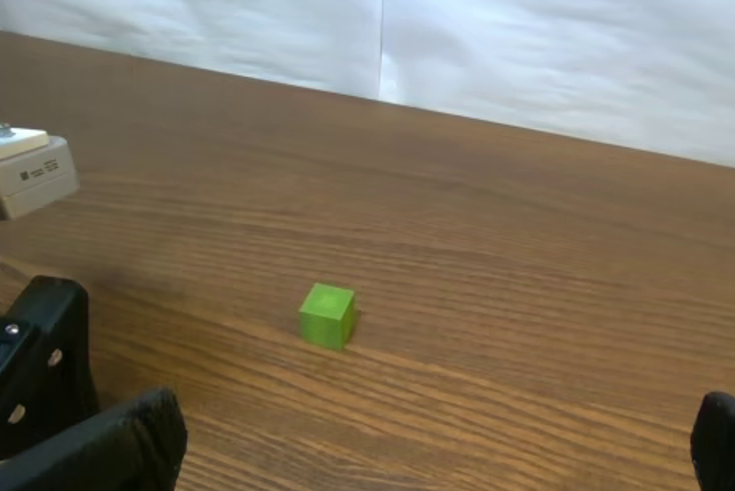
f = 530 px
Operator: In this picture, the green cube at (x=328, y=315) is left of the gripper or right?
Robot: In this image, the green cube at (x=328, y=315) sits on the gripper's left.
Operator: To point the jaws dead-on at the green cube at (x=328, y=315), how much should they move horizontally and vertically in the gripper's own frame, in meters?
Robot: The sideways and vertical offset from the gripper's axis to the green cube at (x=328, y=315) is 0.068 m left and 0.106 m down.
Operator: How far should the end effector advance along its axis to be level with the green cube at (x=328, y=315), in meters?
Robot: The forward distance from the fingertips along the tool axis to the green cube at (x=328, y=315) is 0.187 m.
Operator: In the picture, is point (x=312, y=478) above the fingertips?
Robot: No.
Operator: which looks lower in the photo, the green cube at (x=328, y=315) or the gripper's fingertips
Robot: In the photo, the gripper's fingertips appear lower than the green cube at (x=328, y=315).
